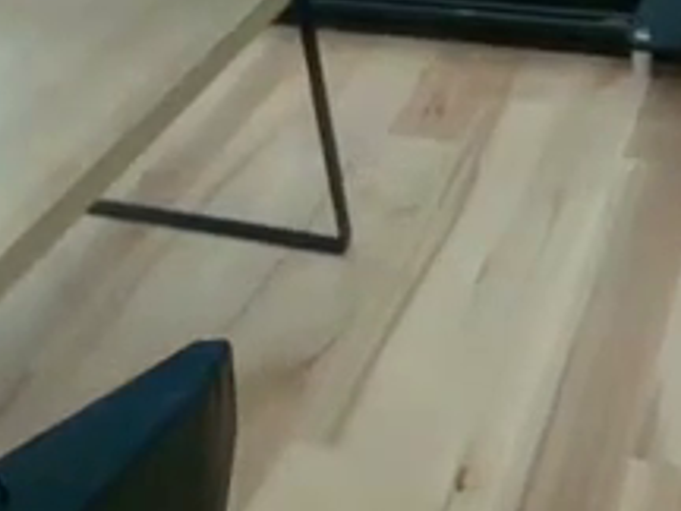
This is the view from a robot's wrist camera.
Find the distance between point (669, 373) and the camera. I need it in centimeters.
Close to 41.2cm.
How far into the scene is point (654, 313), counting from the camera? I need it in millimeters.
I'd estimate 438mm.
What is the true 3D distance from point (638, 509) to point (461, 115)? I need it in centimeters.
Close to 27.6cm.
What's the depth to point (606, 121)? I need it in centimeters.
I'd estimate 55.3cm.
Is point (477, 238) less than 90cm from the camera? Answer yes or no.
yes
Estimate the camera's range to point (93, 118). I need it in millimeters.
It's 336mm away.
